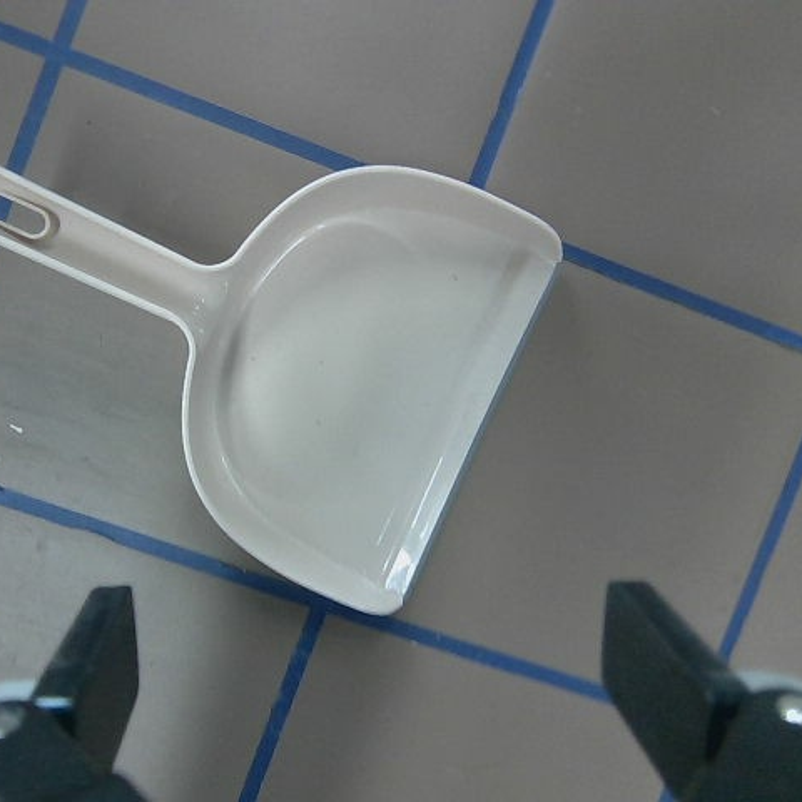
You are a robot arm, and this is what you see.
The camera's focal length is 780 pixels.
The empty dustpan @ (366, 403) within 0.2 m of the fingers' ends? no
